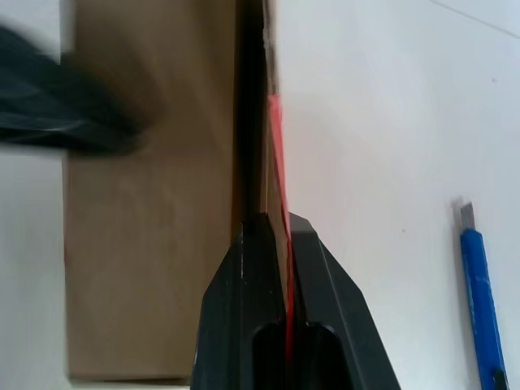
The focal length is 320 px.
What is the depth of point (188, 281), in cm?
10.4
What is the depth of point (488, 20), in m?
0.254
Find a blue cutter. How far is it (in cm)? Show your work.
Location: (481, 302)
Endpoints: (467, 299), (492, 295)
Size in pixels = √((492 - 467)² + (299 - 295)²) = 25 px
Actual size ≈ 1.6 cm
Distance = focal length × actual size / size in pixels = 320 × 1.6 / 25 = 20.5 cm
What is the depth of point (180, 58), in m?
0.109
